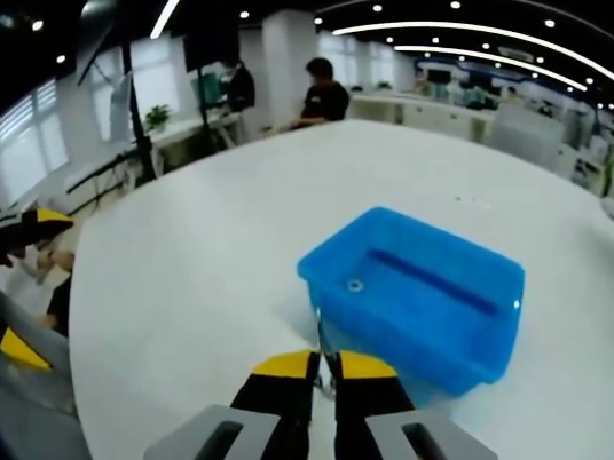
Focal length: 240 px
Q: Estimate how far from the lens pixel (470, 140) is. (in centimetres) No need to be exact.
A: 196 centimetres.
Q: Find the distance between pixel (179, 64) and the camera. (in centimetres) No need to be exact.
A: 300 centimetres.
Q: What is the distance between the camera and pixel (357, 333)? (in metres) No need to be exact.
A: 0.18 metres.
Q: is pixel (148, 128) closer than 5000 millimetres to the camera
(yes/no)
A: Yes.
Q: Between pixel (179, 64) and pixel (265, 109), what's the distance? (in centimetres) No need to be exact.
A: 184 centimetres.
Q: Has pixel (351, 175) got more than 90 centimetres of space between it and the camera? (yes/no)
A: No.
